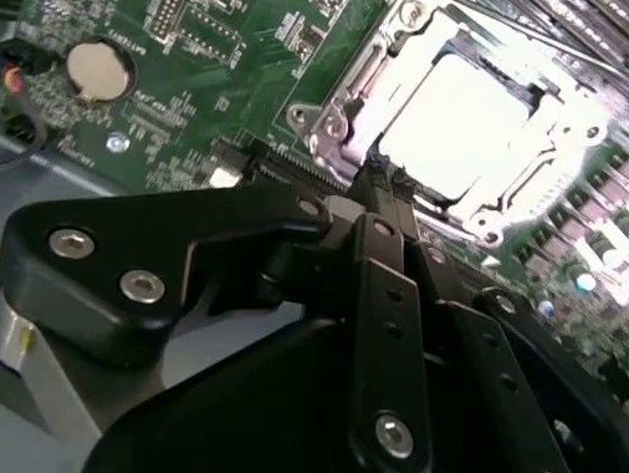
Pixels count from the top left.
**Question:** Depth of the coin battery at column 96, row 69 from the viewer?
Options: 169 mm | 307 mm
**Answer:** 169 mm

**Question:** Let me know the depth of the surface at column 199, row 206.
Options: 97 mm | 44 mm | 65 mm
**Answer:** 97 mm

**Question:** Does the surface at column 482, row 263 lie farther from the camera than the silver cpu cover at column 363, row 82?
Options: Yes | No
**Answer:** Yes

**Question:** I need to know which of the surface at column 303, row 96 and the surface at column 200, row 464 is farther from the camera.
Options: the surface at column 303, row 96 | the surface at column 200, row 464
**Answer:** the surface at column 303, row 96

